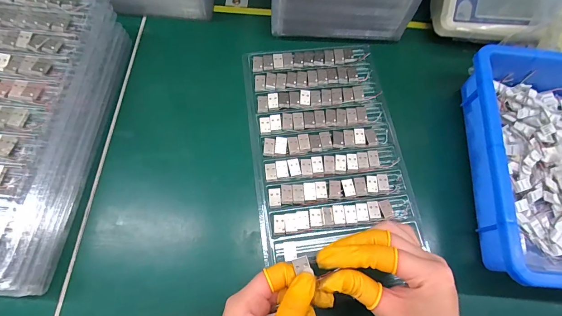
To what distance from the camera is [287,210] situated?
0.319 metres

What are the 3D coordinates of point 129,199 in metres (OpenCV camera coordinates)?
(-0.155, 0.042, 0.322)

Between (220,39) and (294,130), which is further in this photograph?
(220,39)

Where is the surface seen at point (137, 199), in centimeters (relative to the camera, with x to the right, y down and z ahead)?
(-14.8, 4.2, 32.2)

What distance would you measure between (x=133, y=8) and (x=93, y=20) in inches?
3.20

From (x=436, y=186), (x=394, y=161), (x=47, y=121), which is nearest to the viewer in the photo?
(x=47, y=121)

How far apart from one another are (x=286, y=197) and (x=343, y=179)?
65 millimetres

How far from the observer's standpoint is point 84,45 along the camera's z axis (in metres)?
0.324

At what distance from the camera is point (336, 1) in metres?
0.376

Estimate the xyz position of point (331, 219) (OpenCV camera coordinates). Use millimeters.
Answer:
(52, 63, 317)

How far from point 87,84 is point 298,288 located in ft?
0.964

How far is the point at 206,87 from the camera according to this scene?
1.233 feet

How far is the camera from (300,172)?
1.102 ft

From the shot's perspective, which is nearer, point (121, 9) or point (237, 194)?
point (237, 194)

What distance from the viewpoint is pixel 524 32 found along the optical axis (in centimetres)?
34.2

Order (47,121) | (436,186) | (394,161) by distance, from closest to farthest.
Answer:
(47,121)
(394,161)
(436,186)

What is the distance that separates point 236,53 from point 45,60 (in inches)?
7.81

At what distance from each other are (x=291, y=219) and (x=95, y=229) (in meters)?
0.196

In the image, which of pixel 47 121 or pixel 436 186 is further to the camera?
pixel 436 186

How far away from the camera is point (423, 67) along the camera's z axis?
399 mm

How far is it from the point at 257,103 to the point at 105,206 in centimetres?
19.4

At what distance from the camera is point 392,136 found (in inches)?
14.14

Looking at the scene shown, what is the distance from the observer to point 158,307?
28.5 centimetres
